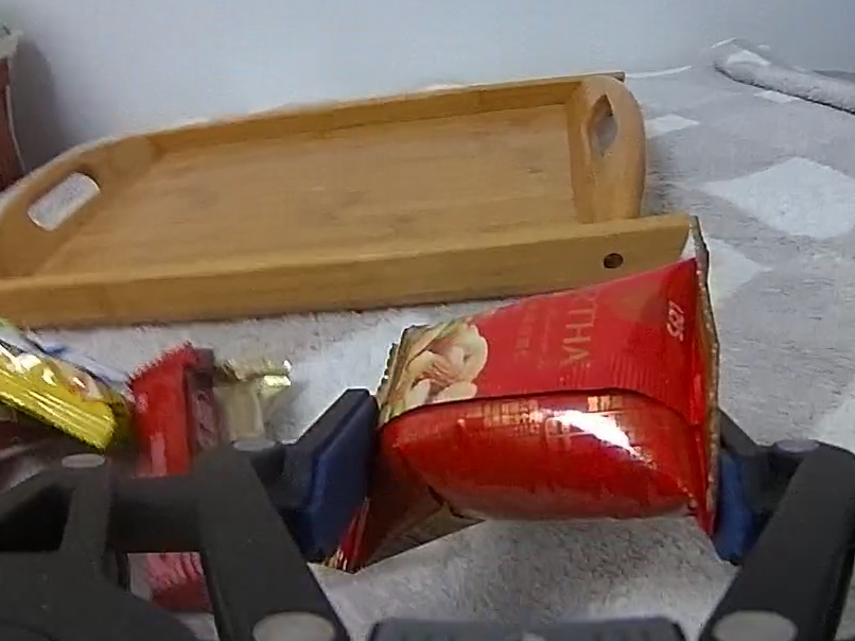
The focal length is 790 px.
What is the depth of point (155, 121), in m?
0.798
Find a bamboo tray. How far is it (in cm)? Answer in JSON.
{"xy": [469, 193], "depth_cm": 41.4}
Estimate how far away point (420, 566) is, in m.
0.207
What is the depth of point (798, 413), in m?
0.242
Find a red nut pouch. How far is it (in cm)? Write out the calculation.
Pixel: (569, 403)
Endpoints: (381, 428), (714, 393)
Span in the image = √((714 − 381)² + (428 − 393)²) = 335 px
Actual span ≈ 5.5 cm
Distance = focal length × actual span / span in the image = 790 × 5.5 / 335 = 13.0 cm
